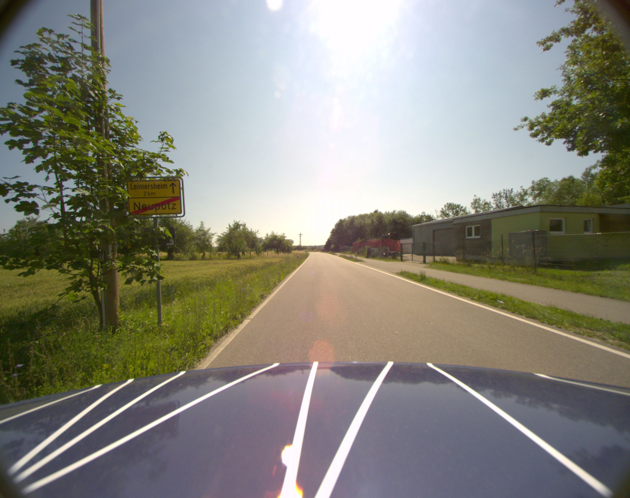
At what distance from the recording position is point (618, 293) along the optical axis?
22.8 ft

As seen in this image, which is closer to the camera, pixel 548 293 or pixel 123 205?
pixel 123 205

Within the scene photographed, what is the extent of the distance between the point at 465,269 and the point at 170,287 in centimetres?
1577

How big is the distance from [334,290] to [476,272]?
8.98 metres

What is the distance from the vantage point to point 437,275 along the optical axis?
12433 millimetres

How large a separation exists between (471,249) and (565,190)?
1356 inches

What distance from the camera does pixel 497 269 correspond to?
463 inches

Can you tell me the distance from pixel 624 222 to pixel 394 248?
24.9 meters

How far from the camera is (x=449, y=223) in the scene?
91.2 ft

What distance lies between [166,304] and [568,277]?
52.5 ft

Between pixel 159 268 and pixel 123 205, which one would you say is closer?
pixel 123 205

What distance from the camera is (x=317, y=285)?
398 inches

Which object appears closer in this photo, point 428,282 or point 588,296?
point 588,296

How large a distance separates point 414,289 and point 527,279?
529 centimetres

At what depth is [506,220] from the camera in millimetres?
16244

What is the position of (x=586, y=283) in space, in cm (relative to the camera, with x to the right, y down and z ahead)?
(978, 114, 801)

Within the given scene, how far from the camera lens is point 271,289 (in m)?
8.82

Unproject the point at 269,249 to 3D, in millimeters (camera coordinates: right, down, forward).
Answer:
(-10042, -511, 47098)

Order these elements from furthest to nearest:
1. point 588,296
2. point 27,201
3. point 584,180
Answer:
1. point 584,180
2. point 588,296
3. point 27,201

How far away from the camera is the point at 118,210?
10.9 ft

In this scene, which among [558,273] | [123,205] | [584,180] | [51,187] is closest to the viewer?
[51,187]

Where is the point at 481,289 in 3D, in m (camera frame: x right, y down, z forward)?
(6.12, 1.41, 8.18)

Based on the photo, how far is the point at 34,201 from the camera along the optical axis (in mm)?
2439
